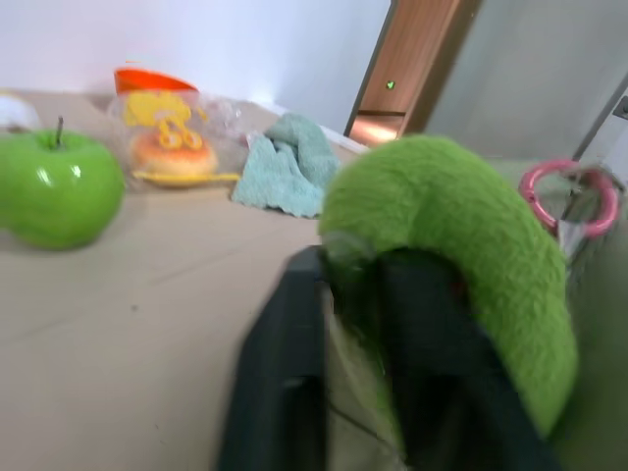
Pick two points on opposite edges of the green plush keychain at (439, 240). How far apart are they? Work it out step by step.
Real size ≈ 6.1 cm
Edge pixels: (346, 168), (575, 346)
Size in the image = √((575 - 346)² + (346 - 168)²) = 290 px
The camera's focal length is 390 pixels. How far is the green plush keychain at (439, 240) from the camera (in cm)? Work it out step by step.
Distance = focal length · real size / size in the image = 390 · 6.1 / 290 = 8.2 cm
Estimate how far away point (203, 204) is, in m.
0.381
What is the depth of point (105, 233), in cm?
28.2
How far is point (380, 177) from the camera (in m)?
0.083
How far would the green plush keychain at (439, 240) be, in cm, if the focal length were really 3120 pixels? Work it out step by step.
Distance = focal length · real size / size in the image = 3120 · 6.1 / 290 = 65.6 cm
